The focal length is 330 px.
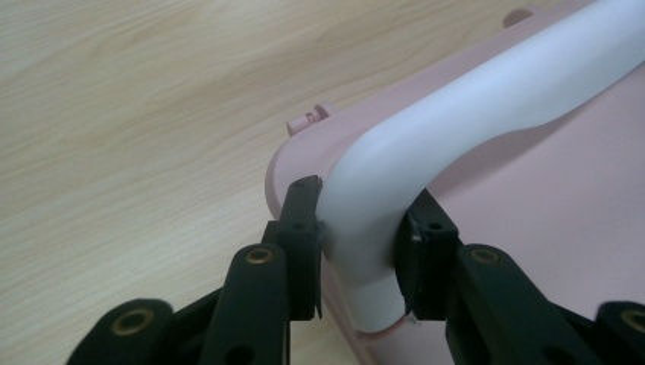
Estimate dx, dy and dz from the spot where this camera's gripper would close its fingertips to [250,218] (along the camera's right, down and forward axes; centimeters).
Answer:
(-6.8, 2.1, 15.4)

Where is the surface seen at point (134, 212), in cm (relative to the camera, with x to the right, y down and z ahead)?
(-14.7, 2.3, 25.6)

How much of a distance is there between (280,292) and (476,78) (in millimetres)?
78

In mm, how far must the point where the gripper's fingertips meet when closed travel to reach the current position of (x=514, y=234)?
71

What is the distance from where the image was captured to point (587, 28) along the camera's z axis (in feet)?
0.331

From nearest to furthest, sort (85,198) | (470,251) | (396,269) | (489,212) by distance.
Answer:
(470,251) → (396,269) → (489,212) → (85,198)

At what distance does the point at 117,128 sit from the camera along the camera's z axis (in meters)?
0.270

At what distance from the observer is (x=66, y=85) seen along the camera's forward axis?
10.71 inches

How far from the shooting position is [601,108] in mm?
155

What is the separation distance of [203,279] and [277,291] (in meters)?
0.214

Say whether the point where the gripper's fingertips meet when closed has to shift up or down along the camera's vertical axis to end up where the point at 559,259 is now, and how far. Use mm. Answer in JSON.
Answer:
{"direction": "down", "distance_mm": 24}

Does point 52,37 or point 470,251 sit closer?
point 470,251

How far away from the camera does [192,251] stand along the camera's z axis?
255 mm

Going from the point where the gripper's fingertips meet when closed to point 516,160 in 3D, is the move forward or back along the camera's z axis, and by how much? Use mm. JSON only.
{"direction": "forward", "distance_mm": 29}

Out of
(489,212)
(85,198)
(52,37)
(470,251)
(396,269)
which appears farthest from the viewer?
(52,37)

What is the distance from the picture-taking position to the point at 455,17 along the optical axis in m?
0.346

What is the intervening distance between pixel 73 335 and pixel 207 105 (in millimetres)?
198

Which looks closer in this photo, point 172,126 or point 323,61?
point 172,126

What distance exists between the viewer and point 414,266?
0.080 m

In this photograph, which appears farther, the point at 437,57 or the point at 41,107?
the point at 437,57

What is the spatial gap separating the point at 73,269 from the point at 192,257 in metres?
0.084

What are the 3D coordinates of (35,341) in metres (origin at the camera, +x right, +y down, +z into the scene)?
(-0.198, 0.110, 0.227)

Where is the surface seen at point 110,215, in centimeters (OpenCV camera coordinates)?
(-16.4, 2.5, 25.3)

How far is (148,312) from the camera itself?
0.059 meters

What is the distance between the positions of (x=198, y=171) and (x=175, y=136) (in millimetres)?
36

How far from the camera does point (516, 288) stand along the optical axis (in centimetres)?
6.2
